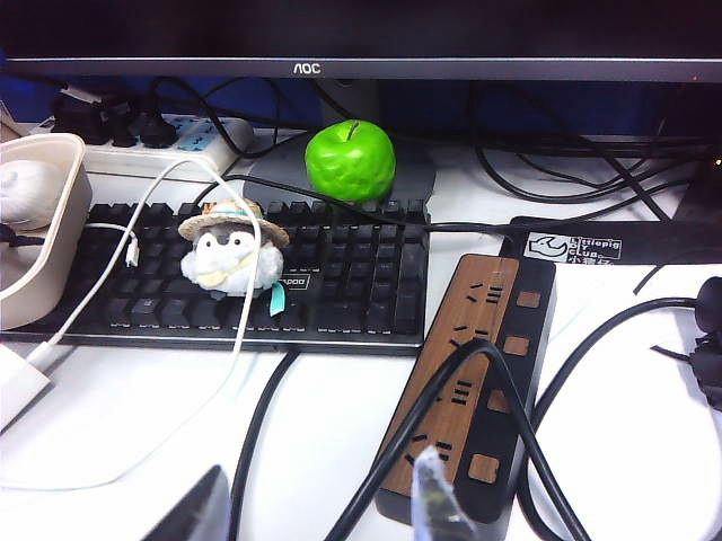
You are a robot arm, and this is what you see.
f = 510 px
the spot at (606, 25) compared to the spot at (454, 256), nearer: The spot at (606, 25).
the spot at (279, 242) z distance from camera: 38.2 cm.
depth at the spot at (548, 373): 34.2 cm.
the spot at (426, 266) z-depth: 38.9 cm.
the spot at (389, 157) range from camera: 45.1 cm.
